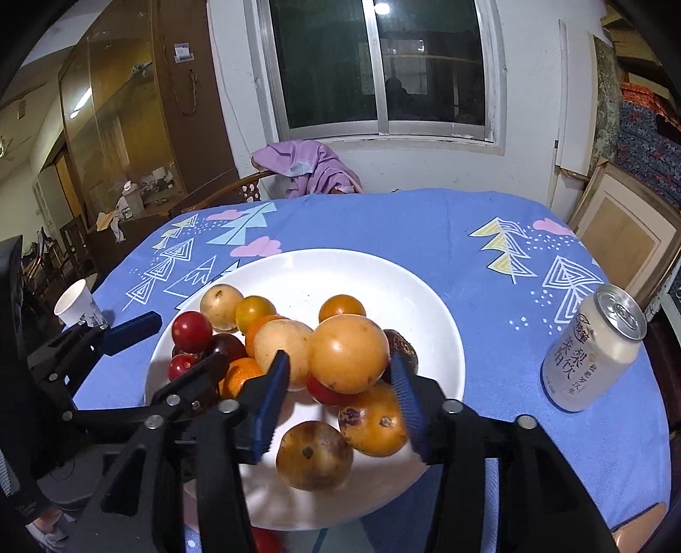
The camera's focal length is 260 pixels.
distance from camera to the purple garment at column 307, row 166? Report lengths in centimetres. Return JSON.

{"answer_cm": 90.8}

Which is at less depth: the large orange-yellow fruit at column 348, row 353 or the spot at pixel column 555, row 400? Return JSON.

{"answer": "large orange-yellow fruit at column 348, row 353"}

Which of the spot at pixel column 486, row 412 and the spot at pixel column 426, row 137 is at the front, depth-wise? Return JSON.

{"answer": "spot at pixel column 486, row 412"}

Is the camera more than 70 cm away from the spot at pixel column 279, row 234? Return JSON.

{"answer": false}

